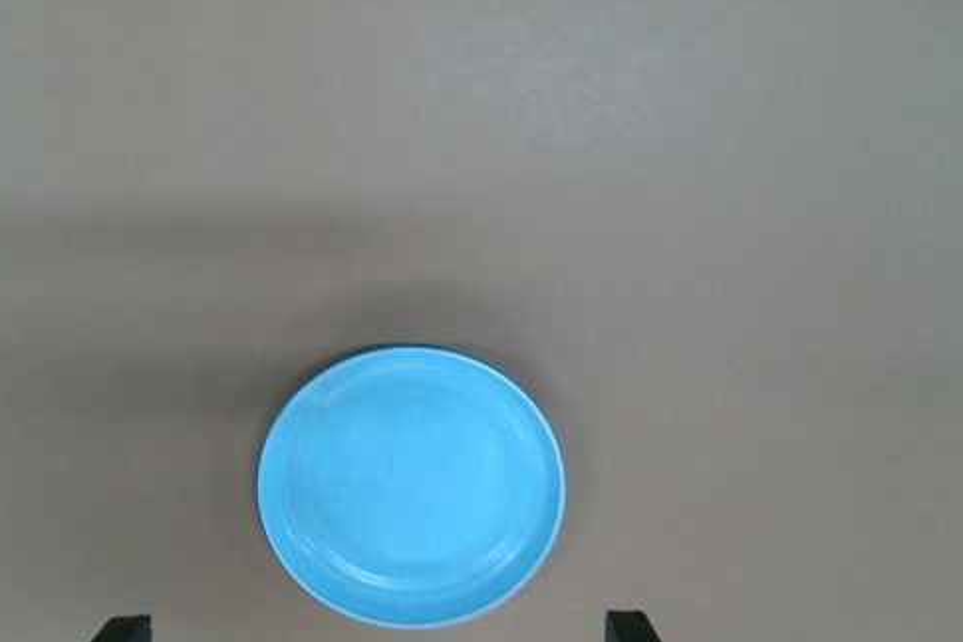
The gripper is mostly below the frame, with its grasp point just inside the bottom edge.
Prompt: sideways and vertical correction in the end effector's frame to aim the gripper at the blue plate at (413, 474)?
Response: Shift 0.1 inches to the right and 2.5 inches down.

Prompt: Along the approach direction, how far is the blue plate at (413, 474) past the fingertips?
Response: About 13.5 inches along the axis.

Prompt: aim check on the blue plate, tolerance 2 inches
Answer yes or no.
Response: no

